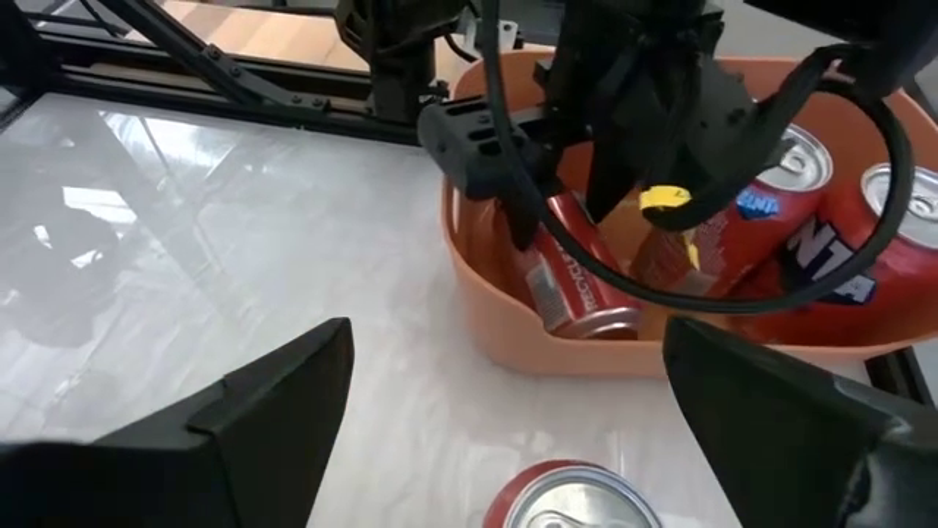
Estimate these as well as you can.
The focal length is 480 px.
remaining gripper advance to the red soda can at pixel 881,292 (centimetres) = 12.0
side shift to align with the red soda can at pixel 881,292 (centimetres) = 19.6 right
